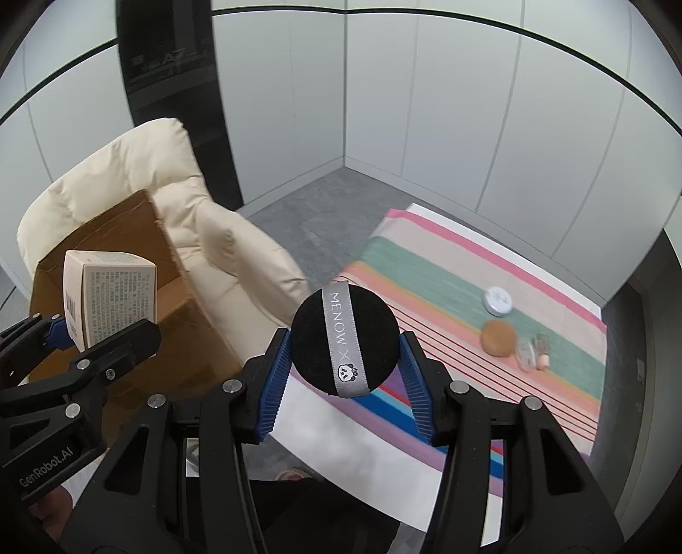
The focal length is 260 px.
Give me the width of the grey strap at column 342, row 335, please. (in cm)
1.3 cm
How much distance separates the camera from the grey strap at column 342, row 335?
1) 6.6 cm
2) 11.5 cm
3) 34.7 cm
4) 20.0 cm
2)
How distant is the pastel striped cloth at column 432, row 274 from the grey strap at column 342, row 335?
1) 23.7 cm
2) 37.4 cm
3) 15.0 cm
2)
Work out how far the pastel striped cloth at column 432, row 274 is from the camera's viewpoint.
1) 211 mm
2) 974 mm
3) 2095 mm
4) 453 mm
4)
